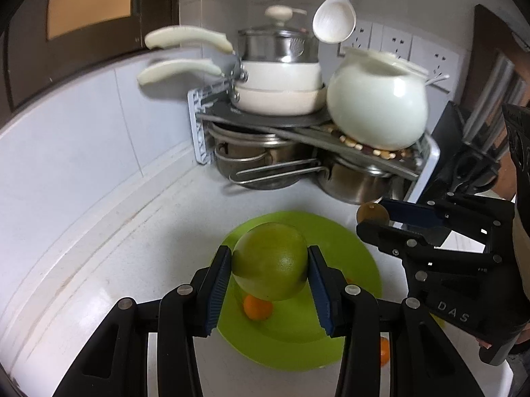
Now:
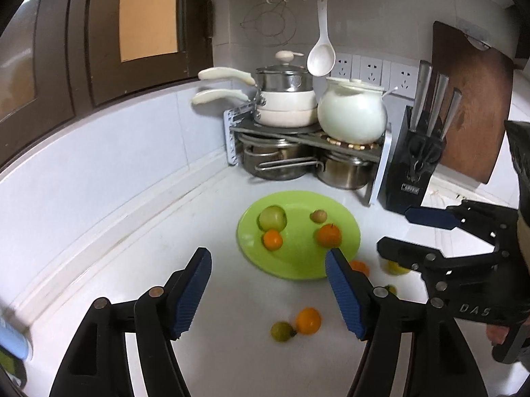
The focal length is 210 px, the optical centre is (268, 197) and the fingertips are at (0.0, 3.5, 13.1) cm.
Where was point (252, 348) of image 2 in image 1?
out of view
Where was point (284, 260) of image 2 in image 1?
[274, 336]
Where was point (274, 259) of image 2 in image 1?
[259, 336]
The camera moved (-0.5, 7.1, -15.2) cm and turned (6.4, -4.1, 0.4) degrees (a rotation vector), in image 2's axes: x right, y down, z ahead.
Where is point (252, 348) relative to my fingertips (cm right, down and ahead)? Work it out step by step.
Same point in image 1: out of view, so can't triangulate
Depth by eye ≈ 21.7 cm
Right of the camera ≈ -2.1 cm
Down from the camera ≈ 19.4 cm
From the fingertips = (right, down, depth) − fingertips = (-2.1, 19.4, 21.7) − (0.0, 3.5, 13.1) = (-2.1, 15.9, 8.6) cm
Is that point where the fingertips would close? no
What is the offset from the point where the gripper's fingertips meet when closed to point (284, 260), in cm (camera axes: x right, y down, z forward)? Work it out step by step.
Same point in image 1: (274, 336)
Lens distortion: too large to triangulate
Depth by eye ≈ 32.7 cm
Right of the camera ≈ 2.6 cm
Down from the camera ≈ 10.2 cm
From the fingertips = (right, down, depth) − fingertips = (2.6, 10.2, 32.7) − (0.0, 3.5, 13.1) = (2.6, 6.7, 19.6) cm
Is that point where the fingertips would close? no
